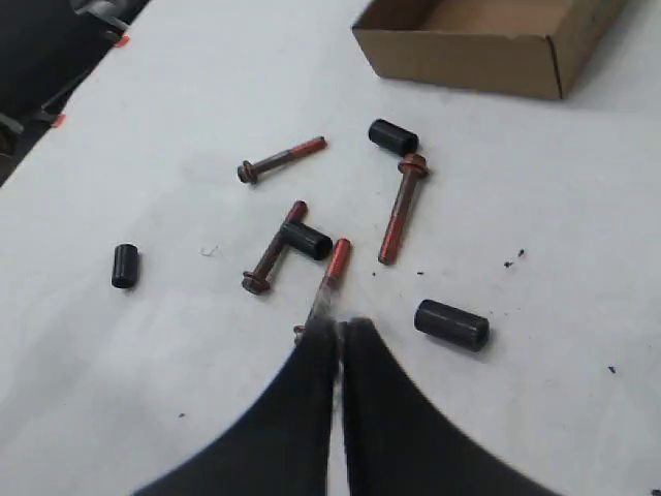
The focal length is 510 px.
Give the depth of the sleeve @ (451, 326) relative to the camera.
25.8 centimeters.

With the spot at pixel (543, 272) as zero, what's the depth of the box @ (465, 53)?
5.9 centimeters.

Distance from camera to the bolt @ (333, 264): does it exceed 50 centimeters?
No.

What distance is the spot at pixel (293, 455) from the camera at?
6.8 centimeters.

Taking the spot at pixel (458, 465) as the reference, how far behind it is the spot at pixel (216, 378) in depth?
25.9 centimeters.

